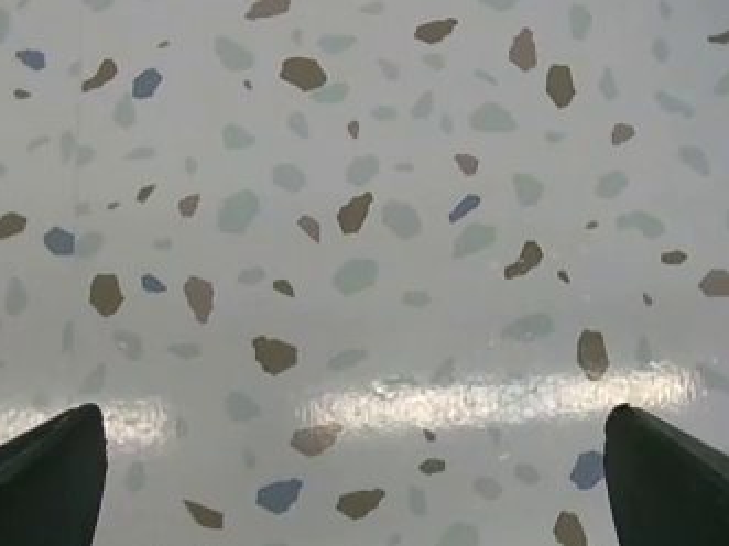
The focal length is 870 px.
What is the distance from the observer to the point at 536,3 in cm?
39.4

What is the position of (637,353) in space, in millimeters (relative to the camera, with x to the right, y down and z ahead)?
(109, 32, 345)

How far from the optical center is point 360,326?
356 mm

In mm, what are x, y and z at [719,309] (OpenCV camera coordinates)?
(143, 15, 348)

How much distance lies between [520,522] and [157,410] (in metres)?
0.152

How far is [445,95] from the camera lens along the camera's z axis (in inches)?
15.12

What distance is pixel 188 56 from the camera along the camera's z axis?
1.306 ft

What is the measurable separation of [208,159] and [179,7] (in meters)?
0.078

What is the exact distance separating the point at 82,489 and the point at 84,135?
0.283 metres

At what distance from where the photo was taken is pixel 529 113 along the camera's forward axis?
1.243 ft

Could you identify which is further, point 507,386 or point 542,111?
point 542,111

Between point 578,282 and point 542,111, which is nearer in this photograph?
point 578,282

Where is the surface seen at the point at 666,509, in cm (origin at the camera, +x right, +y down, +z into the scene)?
(4.3, 3.3, 12.0)

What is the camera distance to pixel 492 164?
37.3cm

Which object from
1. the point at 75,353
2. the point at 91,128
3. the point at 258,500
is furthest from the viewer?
the point at 91,128

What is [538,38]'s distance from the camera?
0.389 m

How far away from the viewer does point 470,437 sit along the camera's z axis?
340mm

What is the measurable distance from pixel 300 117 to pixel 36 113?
0.121 m

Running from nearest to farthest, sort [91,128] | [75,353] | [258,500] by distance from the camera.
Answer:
[258,500] < [75,353] < [91,128]

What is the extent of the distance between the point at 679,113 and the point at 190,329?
0.744ft

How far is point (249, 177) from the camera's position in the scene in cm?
37.9

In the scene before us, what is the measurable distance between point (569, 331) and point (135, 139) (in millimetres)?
205

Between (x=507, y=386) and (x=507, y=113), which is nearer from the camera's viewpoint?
(x=507, y=386)
